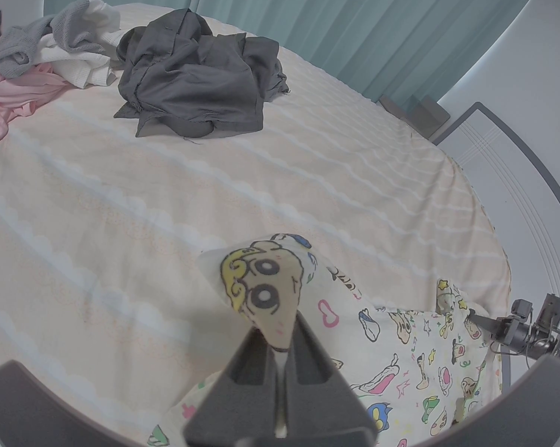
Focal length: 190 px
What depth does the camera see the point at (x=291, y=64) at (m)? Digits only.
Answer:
0.591
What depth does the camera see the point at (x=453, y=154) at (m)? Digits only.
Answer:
0.826
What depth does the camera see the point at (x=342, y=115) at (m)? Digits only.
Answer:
0.504
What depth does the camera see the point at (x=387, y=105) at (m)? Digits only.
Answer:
1.080
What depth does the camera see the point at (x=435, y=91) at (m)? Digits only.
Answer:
0.970
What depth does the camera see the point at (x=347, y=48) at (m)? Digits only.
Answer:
0.852
